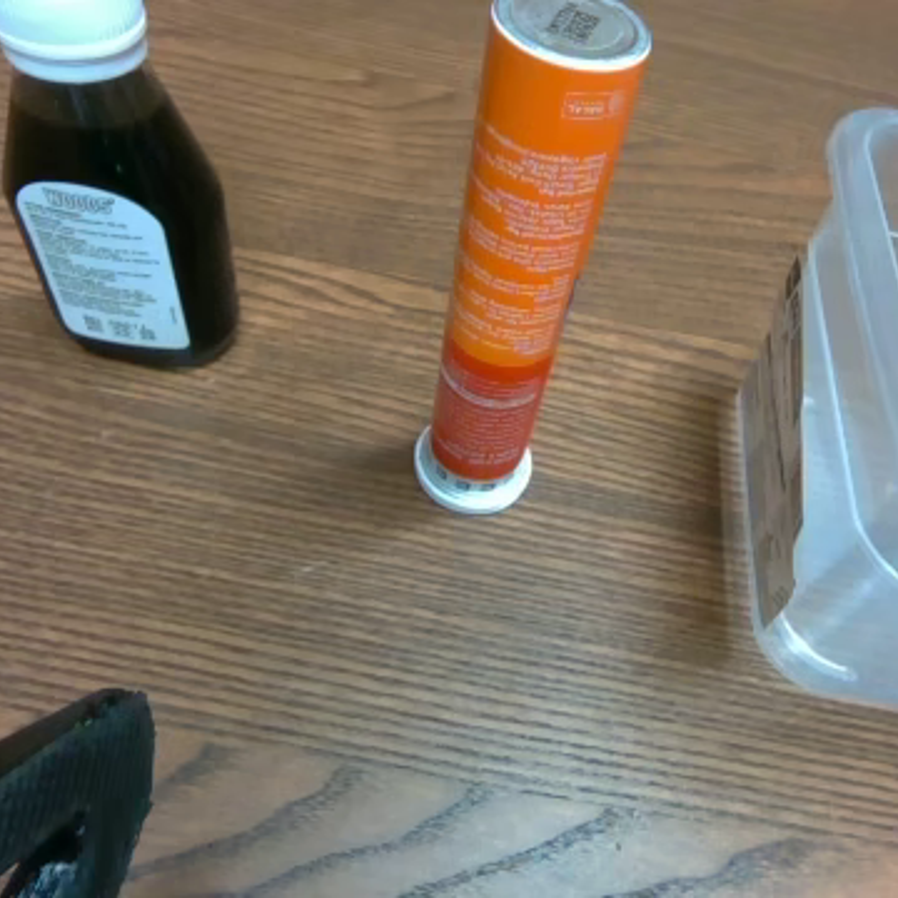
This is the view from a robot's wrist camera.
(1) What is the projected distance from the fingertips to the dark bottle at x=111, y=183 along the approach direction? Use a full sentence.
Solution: Looking down the gripper's axis, the fingertips are behind the dark bottle at x=111, y=183 by 0.125 m.
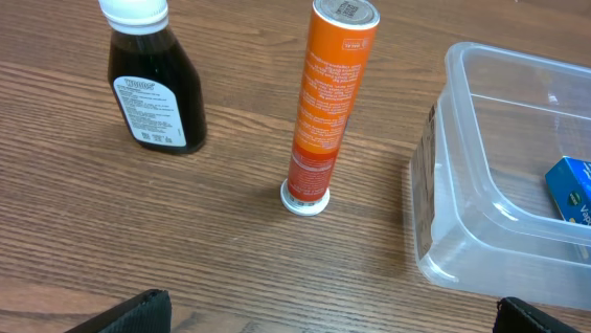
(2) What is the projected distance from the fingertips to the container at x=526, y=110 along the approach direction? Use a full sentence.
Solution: Looking down the gripper's axis, the fingertips are behind the container at x=526, y=110 by 0.166 m.
